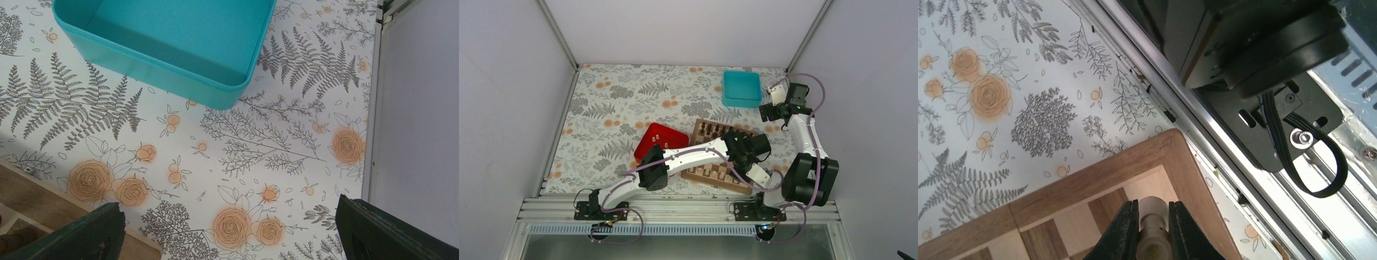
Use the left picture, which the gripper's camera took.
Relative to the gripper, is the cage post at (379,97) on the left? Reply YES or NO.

NO

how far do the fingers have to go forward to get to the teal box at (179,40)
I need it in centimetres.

around 21.9 cm

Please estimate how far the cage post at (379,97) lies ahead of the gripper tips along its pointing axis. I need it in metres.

around 0.267 m

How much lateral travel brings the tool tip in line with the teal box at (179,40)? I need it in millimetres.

left by 69 mm

